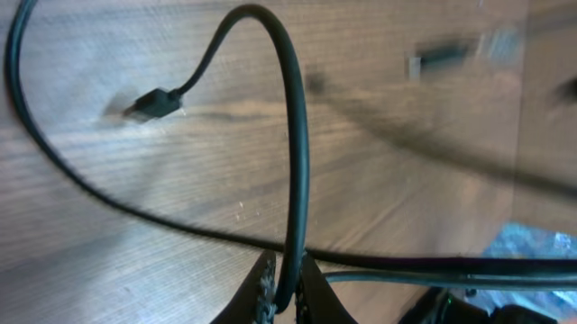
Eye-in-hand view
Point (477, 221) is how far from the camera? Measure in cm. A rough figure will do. 66
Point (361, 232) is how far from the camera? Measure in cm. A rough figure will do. 37
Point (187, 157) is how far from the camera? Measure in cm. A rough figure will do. 21
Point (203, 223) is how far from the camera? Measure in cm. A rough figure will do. 23
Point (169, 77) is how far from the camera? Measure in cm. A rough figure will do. 20
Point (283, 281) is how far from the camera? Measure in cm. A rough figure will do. 8
